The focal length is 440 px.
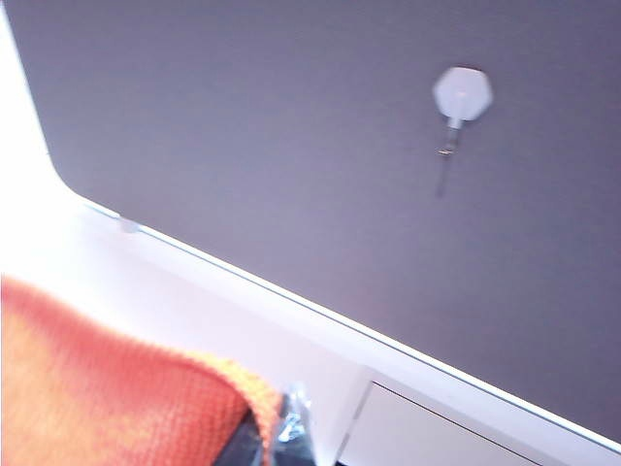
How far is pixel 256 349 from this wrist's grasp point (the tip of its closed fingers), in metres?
0.325

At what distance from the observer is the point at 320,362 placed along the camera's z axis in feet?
1.332

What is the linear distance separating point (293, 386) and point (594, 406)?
0.786ft

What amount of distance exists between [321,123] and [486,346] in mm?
222

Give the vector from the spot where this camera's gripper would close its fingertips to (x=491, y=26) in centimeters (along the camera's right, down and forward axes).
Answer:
(10.4, -14.8, 14.4)

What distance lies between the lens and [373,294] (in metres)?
0.391

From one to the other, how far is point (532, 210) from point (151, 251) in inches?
15.18

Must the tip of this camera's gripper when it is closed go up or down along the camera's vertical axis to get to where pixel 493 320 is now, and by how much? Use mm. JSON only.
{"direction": "down", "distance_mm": 32}

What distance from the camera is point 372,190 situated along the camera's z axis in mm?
332

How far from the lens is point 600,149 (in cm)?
24.7

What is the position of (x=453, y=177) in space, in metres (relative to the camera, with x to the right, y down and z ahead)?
(0.092, -0.037, 0.296)

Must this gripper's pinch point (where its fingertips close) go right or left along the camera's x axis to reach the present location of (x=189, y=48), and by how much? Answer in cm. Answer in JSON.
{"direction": "left", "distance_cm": 8.7}

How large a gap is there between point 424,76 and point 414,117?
0.027 m

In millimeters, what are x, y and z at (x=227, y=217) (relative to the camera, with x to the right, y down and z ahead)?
(-85, -13, 423)

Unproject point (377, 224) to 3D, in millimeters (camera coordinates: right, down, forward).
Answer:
(49, -5, 346)

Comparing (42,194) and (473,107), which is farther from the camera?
(42,194)

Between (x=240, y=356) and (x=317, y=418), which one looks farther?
(x=240, y=356)

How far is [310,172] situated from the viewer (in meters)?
0.349

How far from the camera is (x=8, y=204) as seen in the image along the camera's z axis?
0.525 metres

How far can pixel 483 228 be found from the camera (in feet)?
1.006

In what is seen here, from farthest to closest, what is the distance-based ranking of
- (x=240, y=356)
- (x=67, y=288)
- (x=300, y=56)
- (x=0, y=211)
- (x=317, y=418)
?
(x=0, y=211)
(x=67, y=288)
(x=240, y=356)
(x=317, y=418)
(x=300, y=56)

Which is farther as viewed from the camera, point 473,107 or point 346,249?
point 346,249

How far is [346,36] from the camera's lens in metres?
0.278

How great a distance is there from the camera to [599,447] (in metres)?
0.370

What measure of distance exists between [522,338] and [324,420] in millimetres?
170

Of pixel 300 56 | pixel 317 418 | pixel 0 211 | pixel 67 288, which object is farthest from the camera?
pixel 0 211

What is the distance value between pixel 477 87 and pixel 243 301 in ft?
0.986
